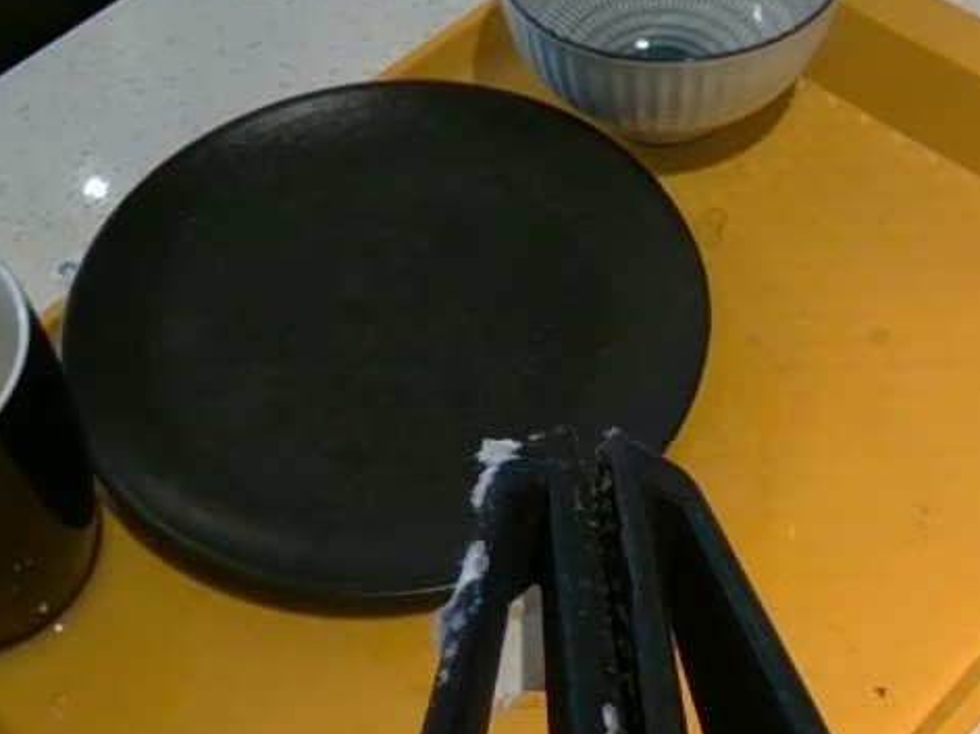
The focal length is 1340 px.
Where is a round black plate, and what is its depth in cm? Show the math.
Pixel: (379, 327)
Endpoints: (115, 505), (630, 156)
Size in pixels = sqrt((630 - 115)**2 + (505 - 156)**2) = 622 px
Actual size ~ 20.8 cm
Depth = focal length * actual size / size in pixels = 1340 * 20.8 / 622 = 44.8 cm
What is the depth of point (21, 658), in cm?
38.8
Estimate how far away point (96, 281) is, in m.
0.431
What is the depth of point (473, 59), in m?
0.495
